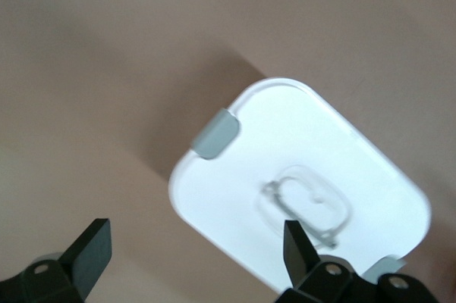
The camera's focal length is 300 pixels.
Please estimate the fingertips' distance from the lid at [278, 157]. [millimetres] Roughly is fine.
228mm

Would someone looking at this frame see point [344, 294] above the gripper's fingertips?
no

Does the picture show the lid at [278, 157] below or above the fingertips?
above

